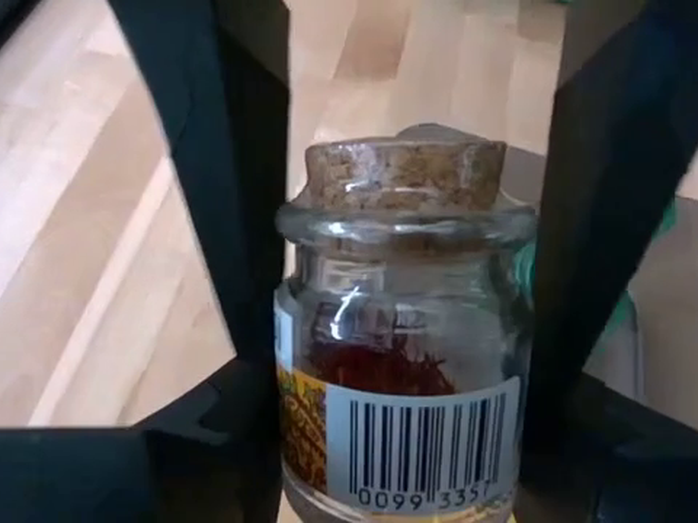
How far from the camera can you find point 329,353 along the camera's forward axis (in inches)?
2.47

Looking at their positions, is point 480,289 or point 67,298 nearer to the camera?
point 480,289

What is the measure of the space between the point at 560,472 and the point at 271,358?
4.8 cm

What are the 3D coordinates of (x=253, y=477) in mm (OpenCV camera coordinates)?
(-14, 31, 67)

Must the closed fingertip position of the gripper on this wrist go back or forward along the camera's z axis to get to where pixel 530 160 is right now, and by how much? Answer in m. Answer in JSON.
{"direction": "forward", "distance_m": 0.154}

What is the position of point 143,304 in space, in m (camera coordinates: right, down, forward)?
(-0.121, 0.025, 0.271)

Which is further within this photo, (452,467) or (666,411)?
(666,411)

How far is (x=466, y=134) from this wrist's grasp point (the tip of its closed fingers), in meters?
0.293

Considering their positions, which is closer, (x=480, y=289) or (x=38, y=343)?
(x=480, y=289)

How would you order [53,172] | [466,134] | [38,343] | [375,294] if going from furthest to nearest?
[466,134]
[53,172]
[38,343]
[375,294]

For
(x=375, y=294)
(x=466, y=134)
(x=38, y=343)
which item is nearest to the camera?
(x=375, y=294)

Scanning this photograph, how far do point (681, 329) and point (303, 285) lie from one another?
0.980 feet

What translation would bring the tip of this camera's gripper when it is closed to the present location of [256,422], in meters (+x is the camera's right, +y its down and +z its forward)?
(-0.019, 0.003, -0.043)

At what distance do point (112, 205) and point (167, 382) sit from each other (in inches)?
4.85

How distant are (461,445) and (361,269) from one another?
26mm

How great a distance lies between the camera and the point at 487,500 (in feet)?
0.217

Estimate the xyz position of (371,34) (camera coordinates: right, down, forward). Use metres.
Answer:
(0.019, -0.194, 0.402)

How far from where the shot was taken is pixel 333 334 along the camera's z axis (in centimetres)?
6.2

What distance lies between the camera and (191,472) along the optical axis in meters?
0.045

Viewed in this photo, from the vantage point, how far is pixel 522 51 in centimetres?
41.9

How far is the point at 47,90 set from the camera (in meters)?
0.329

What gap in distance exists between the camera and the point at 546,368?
74mm

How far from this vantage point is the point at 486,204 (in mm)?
63

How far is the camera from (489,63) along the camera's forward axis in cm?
40.6

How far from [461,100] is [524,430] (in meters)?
0.348

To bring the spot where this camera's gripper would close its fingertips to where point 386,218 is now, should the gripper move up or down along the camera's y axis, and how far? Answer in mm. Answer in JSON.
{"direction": "up", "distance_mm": 26}

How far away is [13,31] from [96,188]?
6.51 inches
